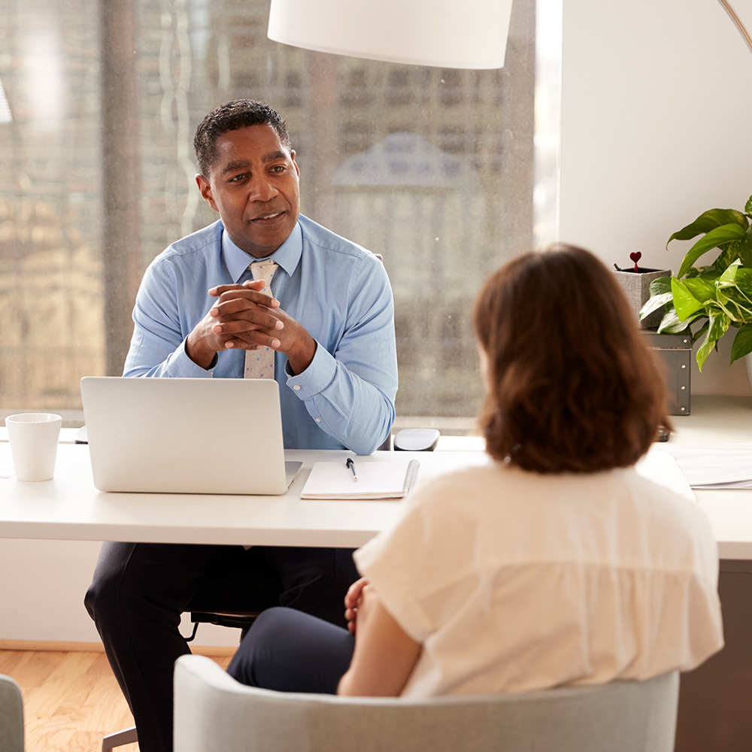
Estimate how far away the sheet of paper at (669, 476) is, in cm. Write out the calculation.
Edges: (634, 466), (696, 498)
Physical size parallel to the image plane ≈ 11.8 cm
Size in the image = √((696 − 634)² + (498 − 466)²) = 70 px
Focal length ≈ 2030 px
Distance = focal length × physical size / size in the image = 2030 × 11.8 / 70 = 342.2 cm
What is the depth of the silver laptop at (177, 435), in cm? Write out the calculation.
Edges: (90, 460), (301, 462)
Physical size parallel to the image plane ≈ 34.7 cm
Size in the image = √((301 − 90)² + (462 − 460)²) = 211 px
Distance = focal length × physical size / size in the image = 2030 × 34.7 / 211 = 333.8 cm
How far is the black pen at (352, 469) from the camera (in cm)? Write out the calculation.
Edges: (346, 459), (358, 480)
Physical size parallel to the image plane ≈ 4.2 cm
Size in the image = √((358 − 346)² + (480 − 459)²) = 24 px
Distance = focal length × physical size / size in the image = 2030 × 4.2 / 24 = 355.2 cm
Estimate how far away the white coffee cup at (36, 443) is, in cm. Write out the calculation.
Edges: (33, 413), (33, 481)
Physical size parallel to the image plane ≈ 11.7 cm
Size in the image = 481 − 413 = 68 px
Distance = focal length × physical size / size in the image = 2030 × 11.7 / 68 = 349.3 cm
